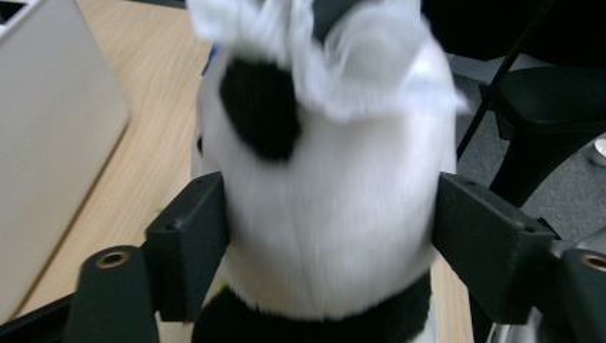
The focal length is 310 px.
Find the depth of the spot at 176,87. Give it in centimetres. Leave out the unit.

37.6

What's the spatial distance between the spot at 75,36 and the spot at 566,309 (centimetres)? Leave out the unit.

32.6

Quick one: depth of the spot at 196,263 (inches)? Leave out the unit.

2.8

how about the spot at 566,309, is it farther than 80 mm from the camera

no

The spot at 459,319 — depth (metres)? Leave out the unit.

0.245

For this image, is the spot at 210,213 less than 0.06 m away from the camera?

no

